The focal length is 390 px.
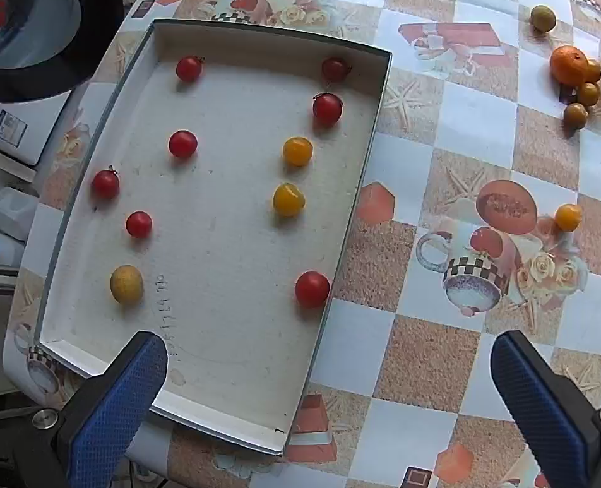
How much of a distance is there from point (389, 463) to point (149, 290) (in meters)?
0.216

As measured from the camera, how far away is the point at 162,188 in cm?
28.7

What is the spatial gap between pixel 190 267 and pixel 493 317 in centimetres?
22.3

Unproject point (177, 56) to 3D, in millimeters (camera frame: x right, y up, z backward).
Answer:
(-113, 167, -309)

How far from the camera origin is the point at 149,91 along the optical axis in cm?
30.6

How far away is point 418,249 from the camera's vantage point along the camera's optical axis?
0.874 ft

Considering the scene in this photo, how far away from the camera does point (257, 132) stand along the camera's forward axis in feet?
0.941

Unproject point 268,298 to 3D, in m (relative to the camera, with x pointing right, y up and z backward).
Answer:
(-0.022, -0.038, -0.266)

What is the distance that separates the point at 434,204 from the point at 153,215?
21.2 centimetres

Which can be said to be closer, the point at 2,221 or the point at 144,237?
the point at 144,237

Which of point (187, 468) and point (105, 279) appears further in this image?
point (105, 279)

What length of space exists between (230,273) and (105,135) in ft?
0.504

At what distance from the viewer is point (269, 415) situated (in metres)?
0.255

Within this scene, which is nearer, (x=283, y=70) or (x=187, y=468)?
(x=187, y=468)

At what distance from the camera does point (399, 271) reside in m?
0.266

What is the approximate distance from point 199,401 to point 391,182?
21.3cm

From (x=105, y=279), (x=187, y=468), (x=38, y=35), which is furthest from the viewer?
(x=38, y=35)

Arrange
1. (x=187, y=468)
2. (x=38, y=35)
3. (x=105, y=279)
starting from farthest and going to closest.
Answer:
(x=38, y=35) > (x=105, y=279) > (x=187, y=468)

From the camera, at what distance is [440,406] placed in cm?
24.8

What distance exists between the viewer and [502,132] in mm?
272

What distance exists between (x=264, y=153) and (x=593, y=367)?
0.315m

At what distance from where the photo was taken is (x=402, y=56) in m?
0.290

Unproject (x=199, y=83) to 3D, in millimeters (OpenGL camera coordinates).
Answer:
(-87, 134, -300)
